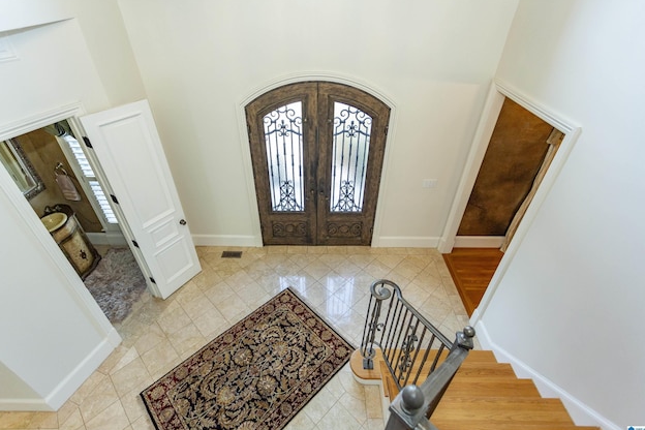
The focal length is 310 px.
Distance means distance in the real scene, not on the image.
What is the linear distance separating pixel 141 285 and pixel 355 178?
10.1 ft

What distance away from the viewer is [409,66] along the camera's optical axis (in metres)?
3.22

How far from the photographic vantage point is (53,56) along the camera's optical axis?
7.83ft

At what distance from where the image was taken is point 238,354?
3.22 metres

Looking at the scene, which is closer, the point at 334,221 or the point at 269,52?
the point at 269,52

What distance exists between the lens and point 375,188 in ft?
13.4

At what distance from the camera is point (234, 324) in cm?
353

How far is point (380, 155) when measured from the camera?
382 cm

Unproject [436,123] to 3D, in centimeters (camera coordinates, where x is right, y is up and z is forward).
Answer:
(133, 106, 358)

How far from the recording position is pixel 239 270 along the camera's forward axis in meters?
4.22

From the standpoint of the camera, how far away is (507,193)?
4.25 m

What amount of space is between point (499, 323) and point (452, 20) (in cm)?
300

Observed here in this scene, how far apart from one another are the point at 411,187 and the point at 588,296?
230cm

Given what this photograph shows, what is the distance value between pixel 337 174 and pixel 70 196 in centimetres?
357

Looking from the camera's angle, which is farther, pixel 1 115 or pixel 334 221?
pixel 334 221

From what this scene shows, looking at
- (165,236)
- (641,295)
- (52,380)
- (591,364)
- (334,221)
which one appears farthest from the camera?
(334,221)

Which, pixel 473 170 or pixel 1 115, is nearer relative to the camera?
pixel 1 115

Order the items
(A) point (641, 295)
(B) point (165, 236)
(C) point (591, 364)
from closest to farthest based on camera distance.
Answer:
1. (A) point (641, 295)
2. (C) point (591, 364)
3. (B) point (165, 236)

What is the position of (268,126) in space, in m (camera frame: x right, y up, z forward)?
(-0.64, 1.05, 3.65)

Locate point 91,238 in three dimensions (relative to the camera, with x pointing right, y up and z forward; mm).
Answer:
(-3440, -346, 4589)

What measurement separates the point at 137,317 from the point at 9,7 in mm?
2987

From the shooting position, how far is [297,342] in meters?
3.33

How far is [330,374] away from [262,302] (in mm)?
1221
